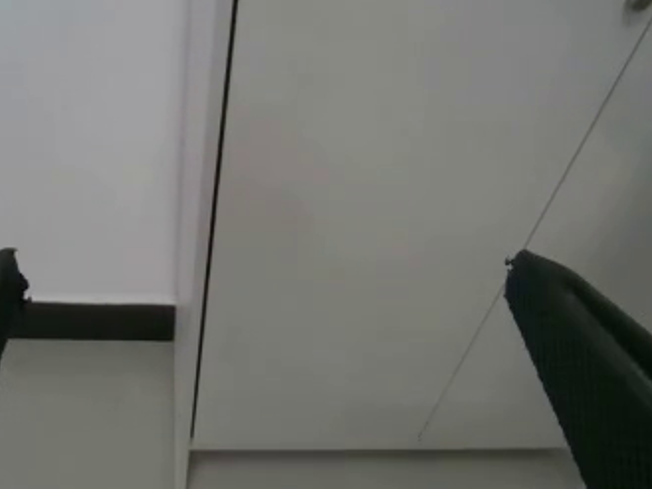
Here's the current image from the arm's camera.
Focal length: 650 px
(1) Give the depth of the spot at pixel <351, 438> relative to the camera.
Solution: approx. 575 millimetres
(2) Determine the distance from the spot at pixel <645, 133> to the spot at pixel <585, 260>.
Solution: approx. 96 millimetres
(3) what depth is the spot at pixel <347, 301> at
Solution: approx. 453 millimetres
(4) what's the real distance the spot at pixel <268, 486> to the spot at pixel <242, 434>
Solution: approx. 141 millimetres
(5) What distance is the spot at pixel <268, 486> from the camera at?
Solution: approx. 654 millimetres
(6) What's the depth to the spot at pixel <645, 133>?
Solution: approx. 409 millimetres
